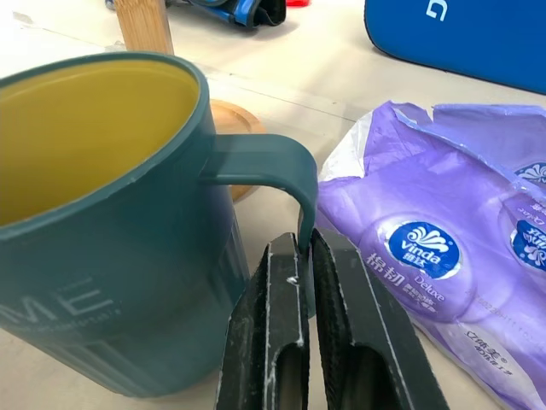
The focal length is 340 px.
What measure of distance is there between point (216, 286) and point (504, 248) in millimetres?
104

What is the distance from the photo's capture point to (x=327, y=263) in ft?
0.251

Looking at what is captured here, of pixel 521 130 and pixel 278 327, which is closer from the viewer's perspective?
pixel 278 327

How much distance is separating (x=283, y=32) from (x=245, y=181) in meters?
0.334

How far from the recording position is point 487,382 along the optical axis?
11.7 cm

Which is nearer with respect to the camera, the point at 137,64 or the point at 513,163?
the point at 137,64

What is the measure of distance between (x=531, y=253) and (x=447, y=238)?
0.091ft

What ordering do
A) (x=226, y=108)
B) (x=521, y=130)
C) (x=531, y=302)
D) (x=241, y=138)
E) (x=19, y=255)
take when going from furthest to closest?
(x=226, y=108) → (x=521, y=130) → (x=531, y=302) → (x=241, y=138) → (x=19, y=255)

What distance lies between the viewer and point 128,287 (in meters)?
0.073

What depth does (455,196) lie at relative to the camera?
0.136 metres

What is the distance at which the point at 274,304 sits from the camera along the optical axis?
6.5 centimetres

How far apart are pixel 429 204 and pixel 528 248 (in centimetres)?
3.6

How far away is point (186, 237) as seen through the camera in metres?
0.079

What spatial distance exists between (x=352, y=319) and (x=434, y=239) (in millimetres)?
84

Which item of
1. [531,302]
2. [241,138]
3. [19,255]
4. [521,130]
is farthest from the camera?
[521,130]

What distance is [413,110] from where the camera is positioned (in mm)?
157

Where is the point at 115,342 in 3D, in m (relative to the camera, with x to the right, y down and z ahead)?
(-0.037, 0.033, 0.081)

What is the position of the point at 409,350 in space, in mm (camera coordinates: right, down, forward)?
(24, 25, 57)

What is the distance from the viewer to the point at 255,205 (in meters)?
0.187

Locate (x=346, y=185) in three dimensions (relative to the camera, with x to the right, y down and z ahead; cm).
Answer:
(3.5, -0.9, 15.1)

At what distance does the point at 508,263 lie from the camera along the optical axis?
0.387 feet

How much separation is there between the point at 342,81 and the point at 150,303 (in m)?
0.257

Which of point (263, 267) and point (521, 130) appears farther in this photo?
point (521, 130)
